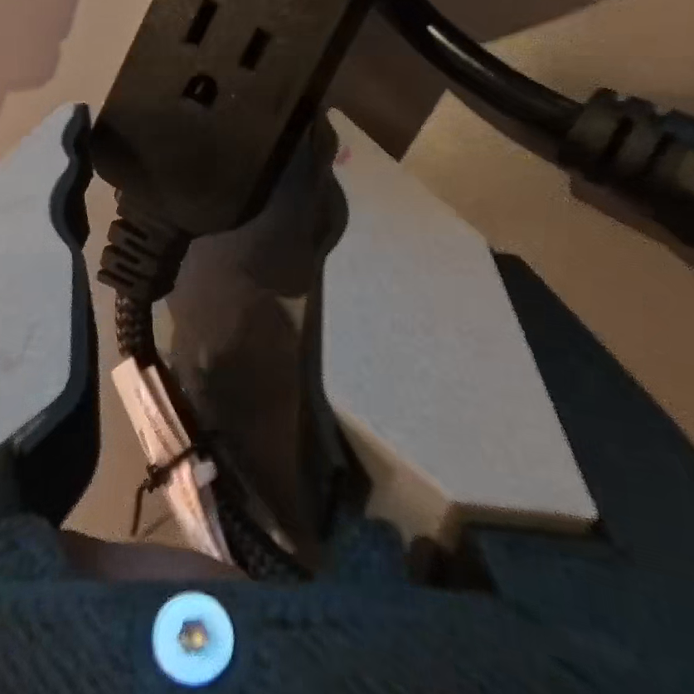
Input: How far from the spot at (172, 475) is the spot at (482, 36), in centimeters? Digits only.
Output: 12.0
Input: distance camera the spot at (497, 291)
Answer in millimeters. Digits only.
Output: 94
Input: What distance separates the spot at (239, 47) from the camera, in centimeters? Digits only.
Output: 12.1
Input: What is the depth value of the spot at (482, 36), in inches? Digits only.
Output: 5.8
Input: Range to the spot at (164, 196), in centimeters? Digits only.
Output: 13.0
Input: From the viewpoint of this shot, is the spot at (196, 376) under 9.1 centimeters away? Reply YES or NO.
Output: NO
